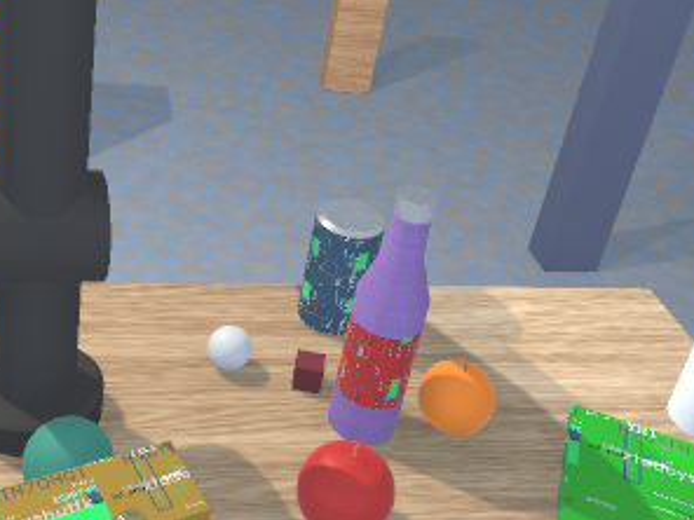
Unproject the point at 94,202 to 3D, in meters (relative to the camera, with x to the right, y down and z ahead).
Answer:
(-0.179, -0.040, 0.683)

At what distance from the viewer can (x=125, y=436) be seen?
80.1 cm

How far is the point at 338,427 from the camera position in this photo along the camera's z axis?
0.849 meters

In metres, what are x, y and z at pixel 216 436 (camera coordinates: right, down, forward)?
(-0.109, 0.147, 0.821)

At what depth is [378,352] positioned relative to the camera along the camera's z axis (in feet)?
2.603

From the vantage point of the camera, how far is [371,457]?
2.430ft

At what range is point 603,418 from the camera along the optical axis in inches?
36.15

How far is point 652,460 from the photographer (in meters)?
0.883

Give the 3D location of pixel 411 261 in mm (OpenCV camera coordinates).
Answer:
(49, 0, 763)

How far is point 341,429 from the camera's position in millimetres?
848

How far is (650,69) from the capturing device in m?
2.626

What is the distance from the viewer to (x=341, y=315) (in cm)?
94.5
